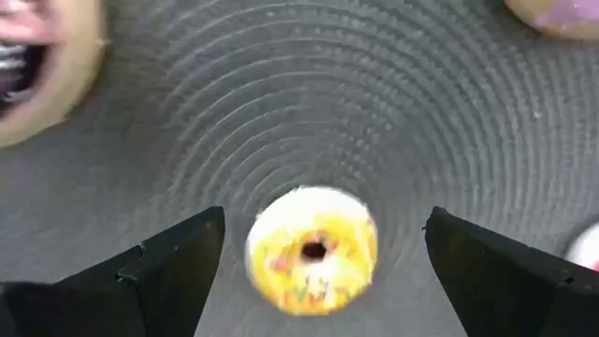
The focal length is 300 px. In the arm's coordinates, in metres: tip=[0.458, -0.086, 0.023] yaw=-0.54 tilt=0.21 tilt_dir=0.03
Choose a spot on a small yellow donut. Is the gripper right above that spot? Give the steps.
Small yellow donut: pixel (311, 250)
Going straight down, the gripper lands at: (329, 223)
Gap right in the picture ≈ -0.008 m
Gap up in the picture ≈ -0.004 m
Picture right, in the arm's axes = (cos(yaw), sin(yaw)) = (cos(-0.54), sin(-0.54)) = (0.858, -0.514)
Picture up, in the arm's axes = (-sin(yaw), cos(yaw)) = (0.514, 0.858)
Move = gap right × picture right + gap up × picture up = -0.008 × (0.858, -0.514) + (-0.004) × (0.514, 0.858) = (-0.009, 0.001) m
Target = tip + move = (0.458, -0.086) + (-0.009, 0.001) = (0.449, -0.085) m
Length of the move = √((-0.009)² + 0.001²) = 0.009 m
Lined up (within 0.02 m)? 0.009 < 0.02, so yes
